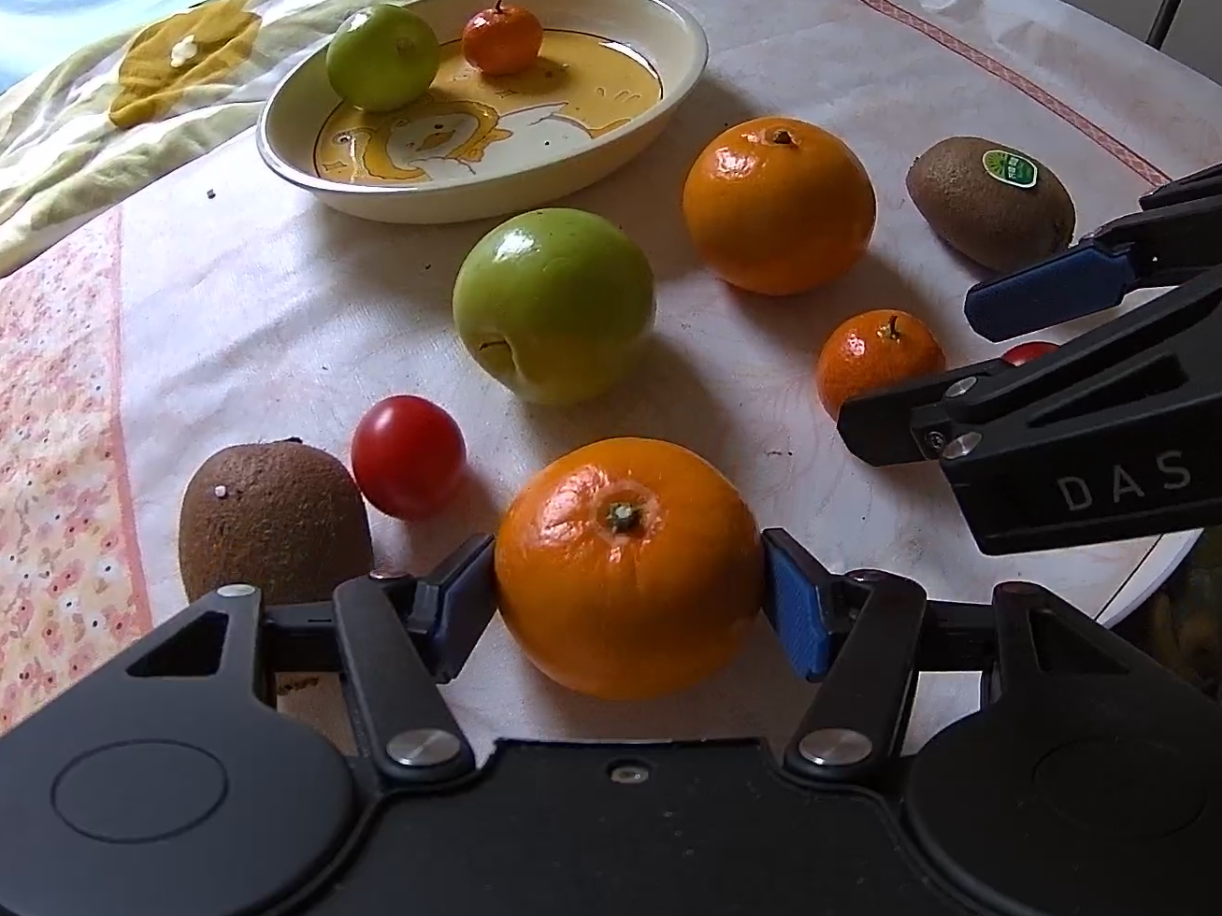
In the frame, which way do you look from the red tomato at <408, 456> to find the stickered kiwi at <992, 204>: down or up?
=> Up
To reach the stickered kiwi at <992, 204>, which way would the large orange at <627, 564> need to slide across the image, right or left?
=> Right
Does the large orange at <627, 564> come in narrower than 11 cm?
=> Yep
